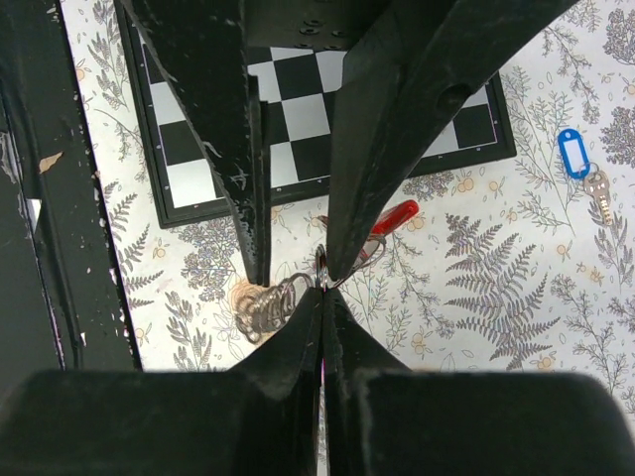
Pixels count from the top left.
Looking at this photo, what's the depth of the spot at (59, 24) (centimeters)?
I'd say 38.3 cm.
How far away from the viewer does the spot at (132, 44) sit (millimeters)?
367 mm.
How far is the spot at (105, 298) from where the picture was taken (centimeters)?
Looks like 37.7 cm.
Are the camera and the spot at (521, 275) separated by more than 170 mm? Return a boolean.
True
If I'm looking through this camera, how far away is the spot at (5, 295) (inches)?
Its depth is about 14.6 in.
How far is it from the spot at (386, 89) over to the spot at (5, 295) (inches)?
Roughly 15.9 in.
